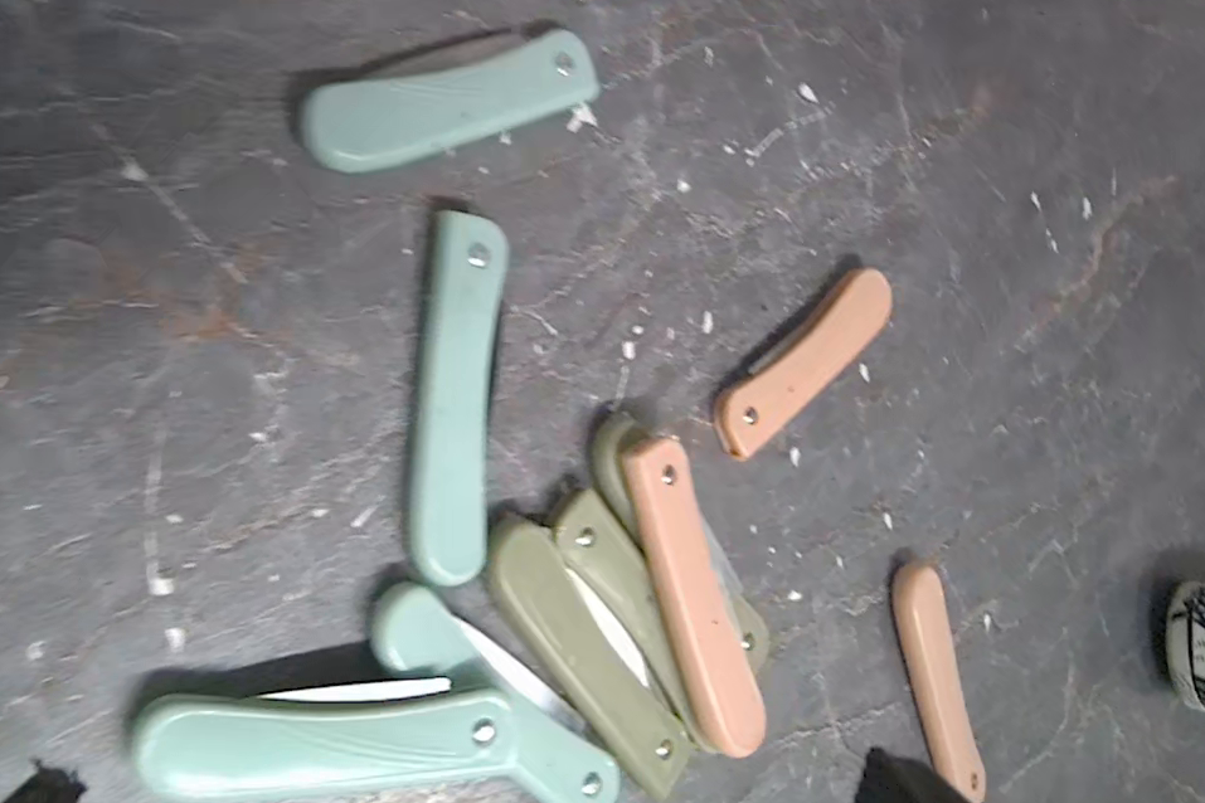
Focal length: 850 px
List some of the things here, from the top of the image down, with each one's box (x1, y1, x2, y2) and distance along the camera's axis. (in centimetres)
teal folding knife: [302, 29, 598, 172], 23.5 cm
teal folding knife: [407, 211, 509, 587], 23.1 cm

